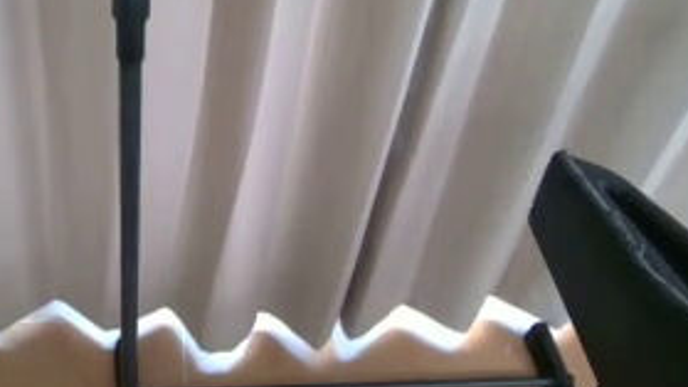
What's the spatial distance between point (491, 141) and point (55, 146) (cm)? 63.3 centimetres
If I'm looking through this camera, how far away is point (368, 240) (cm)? 128.2 centimetres
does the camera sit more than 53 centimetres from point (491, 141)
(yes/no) yes
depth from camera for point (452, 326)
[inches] 59.9 inches
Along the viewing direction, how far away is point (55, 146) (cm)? 112.7 centimetres
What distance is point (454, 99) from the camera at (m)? 1.151 metres
